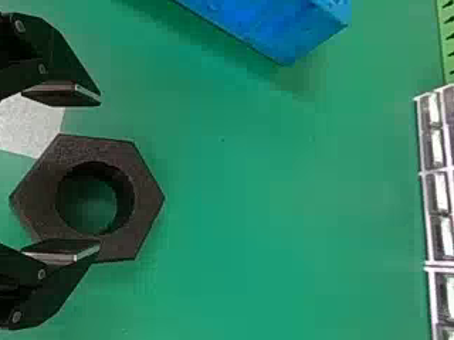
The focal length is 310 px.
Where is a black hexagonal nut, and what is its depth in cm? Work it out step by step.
Location: (102, 159)
Opposite edges: (27, 172), (156, 215)
Apparent size = √((156 - 27)² + (215 - 172)²) = 136 px
True size ≈ 8.4 cm
Depth = focal length · true size / apparent size = 310 · 8.4 / 136 = 19.1 cm
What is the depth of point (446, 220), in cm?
51.1
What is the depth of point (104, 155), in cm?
21.0
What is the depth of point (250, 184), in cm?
34.2
